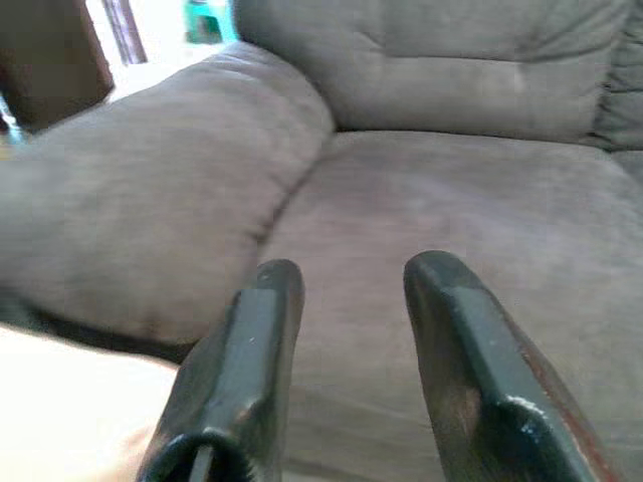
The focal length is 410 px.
depth from camera for the spot at pixel (246, 54)
Round it. Tell me briefly. -> That's 70 centimeters.
depth from camera for the seat cushion at (452, 211)
Round it. Tell me briefly. -> That's 48 centimeters.
depth from camera for the spot at pixel (150, 318)
Round it. Tell me briefly. -> That's 34 centimeters.
depth from camera for the spot at pixel (106, 172)
Round it. Tell me briefly. -> That's 38 centimeters.
depth from camera for the spot at pixel (89, 201)
Round it. Tell me briefly. -> That's 35 centimeters.
depth from camera for the spot at pixel (350, 281)
Round it. Tell me briefly. -> That's 42 centimeters.
